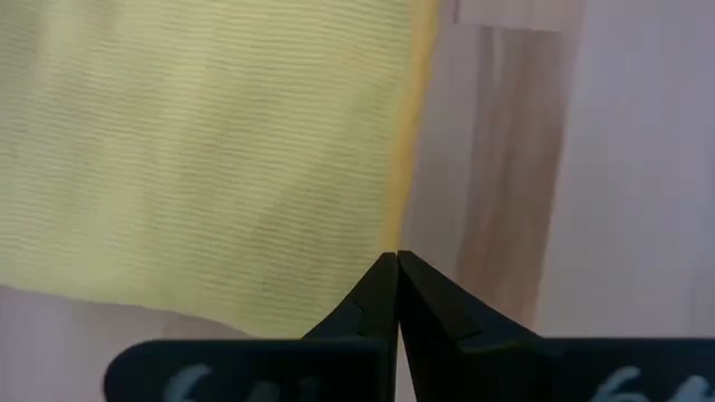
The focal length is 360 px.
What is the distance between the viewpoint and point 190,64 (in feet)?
0.395

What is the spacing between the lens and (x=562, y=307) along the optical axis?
0.115 metres

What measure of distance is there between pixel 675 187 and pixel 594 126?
31 millimetres

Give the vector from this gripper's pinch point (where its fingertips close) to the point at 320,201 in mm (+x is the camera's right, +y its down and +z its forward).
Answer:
(-23, -20, 6)

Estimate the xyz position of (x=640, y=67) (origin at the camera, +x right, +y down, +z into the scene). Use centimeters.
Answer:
(8.6, -4.3, 11.0)

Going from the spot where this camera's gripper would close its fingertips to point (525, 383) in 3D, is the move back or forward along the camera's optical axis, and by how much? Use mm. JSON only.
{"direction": "back", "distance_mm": 72}

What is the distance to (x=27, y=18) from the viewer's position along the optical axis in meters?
0.122

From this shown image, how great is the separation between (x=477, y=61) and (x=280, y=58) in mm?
63

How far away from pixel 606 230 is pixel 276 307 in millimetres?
108

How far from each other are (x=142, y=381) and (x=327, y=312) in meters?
0.084

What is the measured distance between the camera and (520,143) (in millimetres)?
115

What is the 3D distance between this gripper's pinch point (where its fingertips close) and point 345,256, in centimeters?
1.7

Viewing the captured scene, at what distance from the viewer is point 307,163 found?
4.57 inches

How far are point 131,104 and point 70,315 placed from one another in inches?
3.19

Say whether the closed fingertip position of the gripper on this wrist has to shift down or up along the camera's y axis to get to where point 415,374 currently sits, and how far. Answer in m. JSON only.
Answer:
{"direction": "down", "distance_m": 0.021}

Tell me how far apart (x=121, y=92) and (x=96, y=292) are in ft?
0.229

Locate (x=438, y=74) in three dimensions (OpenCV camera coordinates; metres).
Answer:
(0.025, -0.042, 0.116)

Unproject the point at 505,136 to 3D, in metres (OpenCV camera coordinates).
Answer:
(0.046, -0.022, 0.115)

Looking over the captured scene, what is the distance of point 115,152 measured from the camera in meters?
0.122

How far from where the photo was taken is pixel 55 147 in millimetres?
124

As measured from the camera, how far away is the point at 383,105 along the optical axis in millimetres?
115

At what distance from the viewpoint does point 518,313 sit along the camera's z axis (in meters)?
0.117
